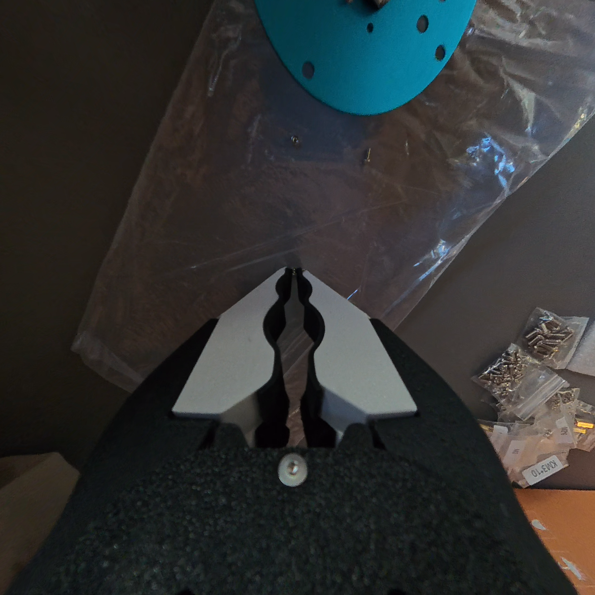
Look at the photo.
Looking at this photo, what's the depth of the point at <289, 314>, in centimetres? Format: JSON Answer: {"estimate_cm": 16.4}
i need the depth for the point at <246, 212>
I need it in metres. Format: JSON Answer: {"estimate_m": 0.144}
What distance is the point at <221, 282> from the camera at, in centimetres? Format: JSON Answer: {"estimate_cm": 15.5}
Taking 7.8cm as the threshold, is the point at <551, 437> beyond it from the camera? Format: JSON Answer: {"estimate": true}
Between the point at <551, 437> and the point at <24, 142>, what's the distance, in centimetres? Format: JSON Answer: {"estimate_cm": 38.2}
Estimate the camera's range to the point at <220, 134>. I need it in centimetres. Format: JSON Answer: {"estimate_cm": 13.0}
